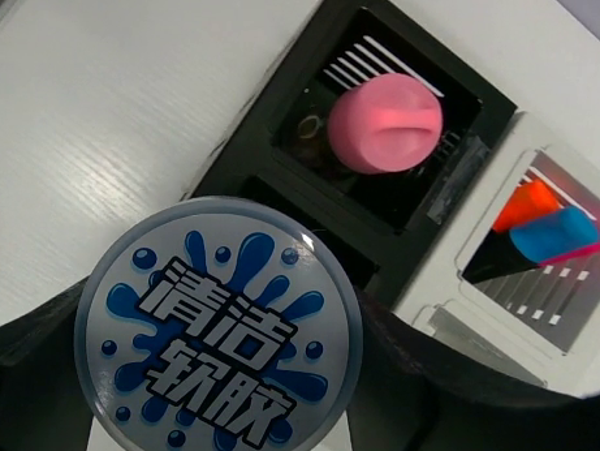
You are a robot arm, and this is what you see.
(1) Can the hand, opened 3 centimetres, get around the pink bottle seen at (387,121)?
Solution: No
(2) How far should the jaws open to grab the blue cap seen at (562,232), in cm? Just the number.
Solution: 2
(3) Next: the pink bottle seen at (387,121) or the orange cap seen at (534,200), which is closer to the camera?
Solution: pink bottle
